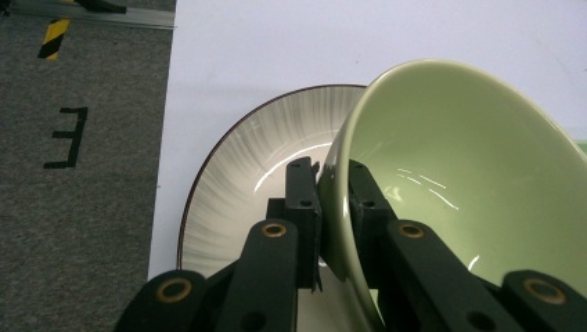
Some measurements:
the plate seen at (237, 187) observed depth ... 144 millimetres
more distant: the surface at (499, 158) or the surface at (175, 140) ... the surface at (175, 140)
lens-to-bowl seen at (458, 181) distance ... 143 millimetres
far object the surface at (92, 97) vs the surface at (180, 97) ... the surface at (92, 97)
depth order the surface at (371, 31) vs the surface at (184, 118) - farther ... the surface at (371, 31)
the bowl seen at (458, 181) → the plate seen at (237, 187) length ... 106 millimetres
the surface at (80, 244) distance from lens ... 647 millimetres
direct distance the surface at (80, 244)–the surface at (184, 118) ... 650 millimetres
